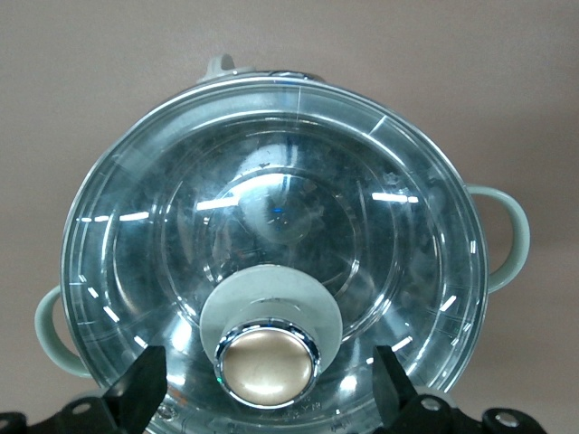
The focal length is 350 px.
How far is the lid at 271,244 beyond where the jaws currently end, along the gripper axis? Tell me briefly.
Estimated 1.2 in.
From what the wrist cam shows, up or down to be dead-on the lid at 271,244? Tell me briefly.
Up, in the image.
